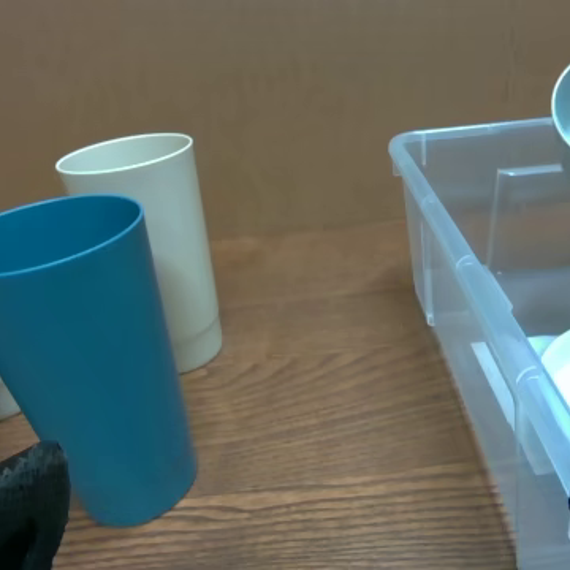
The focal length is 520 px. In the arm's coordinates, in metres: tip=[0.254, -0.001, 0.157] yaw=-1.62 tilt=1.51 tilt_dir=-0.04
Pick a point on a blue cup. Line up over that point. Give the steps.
Blue cup: at (43, 269)
Going straight down, the gripper lands: below the picture
Error right in the picture ≈ -0.110 m
Error up in the picture ≈ 0.110 m
Picture right, in the arm's axes = (cos(yaw), sin(yaw)) = (cos(-1.62), sin(-1.62)) = (-0.049, -0.999)
Picture up, in the arm's axes = (-sin(yaw), cos(yaw)) = (0.999, -0.049)
Move = error right · picture right + error up · picture up = -0.110 · (-0.049, -0.999) + 0.110 · (0.999, -0.049) = (0.115, 0.104) m
Target = tip + move = (0.254, -0.001) + (0.115, 0.104) = (0.369, 0.103) m
Distance to move = √(0.115² + 0.104²) = 0.155 m
Lined up before the move (within 0.02 m)? 0.155 ≥ 0.02, so no
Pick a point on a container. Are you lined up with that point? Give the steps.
Container: at (535, 262)
Going straight down, the gripper lands: below the picture
Error right in the picture ≈ 0.182 m
Error up in the picture ≈ 0.356 m
Picture right, in the arm's axes = (cos(yaw), sin(yaw)) = (cos(-1.62), sin(-1.62)) = (-0.049, -0.999)
Picture up, in the arm's axes = (-sin(yaw), cos(yaw)) = (0.999, -0.049)
Move = error right · picture right + error up · picture up = 0.182 · (-0.049, -0.999) + 0.356 · (0.999, -0.049) = (0.347, -0.199) m
Target = tip + move = (0.254, -0.001) + (0.347, -0.199) = (0.601, -0.200) m
Distance to move = √(0.347² + (-0.199)²) = 0.400 m
Lined up (within 0.02 m)? 0.400 ≥ 0.02, so no
